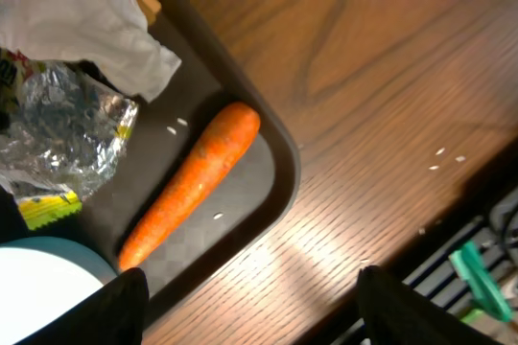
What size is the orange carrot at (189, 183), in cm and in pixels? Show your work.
True size ≈ 13.6 cm
Opposite edges: (122, 269), (250, 108)
Size in pixels = √((250 - 122)² + (269 - 108)²) = 206 px
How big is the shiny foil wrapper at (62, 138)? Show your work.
True size ≈ 7.1 cm
Opposite edges: (30, 197), (94, 80)
Size in pixels = √((94 - 30)² + (197 - 80)²) = 133 px
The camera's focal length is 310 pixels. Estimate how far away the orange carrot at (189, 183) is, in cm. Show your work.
Distance = focal length · true size / size in pixels = 310 · 13.6 / 206 = 20.5 cm
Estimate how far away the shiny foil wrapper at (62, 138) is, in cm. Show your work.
Distance = focal length · true size / size in pixels = 310 · 7.1 / 133 = 16.5 cm
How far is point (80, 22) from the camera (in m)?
0.162
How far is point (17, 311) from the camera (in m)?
0.197
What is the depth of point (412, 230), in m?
0.260
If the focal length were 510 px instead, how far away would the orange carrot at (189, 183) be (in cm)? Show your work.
Distance = focal length · true size / size in pixels = 510 · 13.6 / 206 = 33.7 cm
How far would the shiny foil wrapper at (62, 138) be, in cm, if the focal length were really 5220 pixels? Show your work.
Distance = focal length · true size / size in pixels = 5220 · 7.1 / 133 = 278.7 cm
